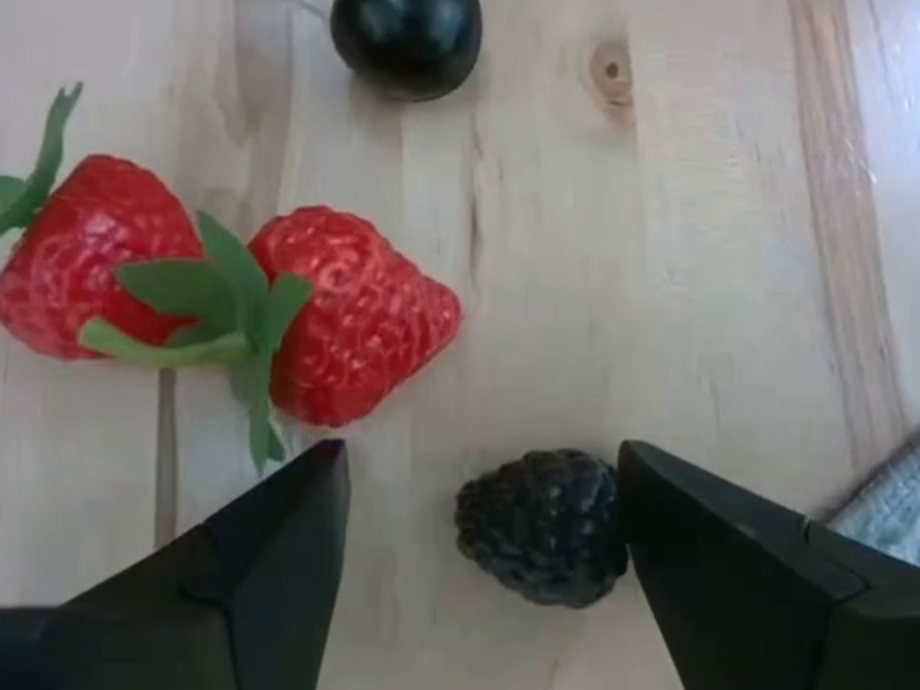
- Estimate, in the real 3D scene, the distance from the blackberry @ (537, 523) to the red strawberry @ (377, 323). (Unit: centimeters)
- ~4 centimeters
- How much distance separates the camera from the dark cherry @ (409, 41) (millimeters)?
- ~107 millimeters
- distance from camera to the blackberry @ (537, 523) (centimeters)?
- ~10 centimeters
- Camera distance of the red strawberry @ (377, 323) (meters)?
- ~0.09 meters
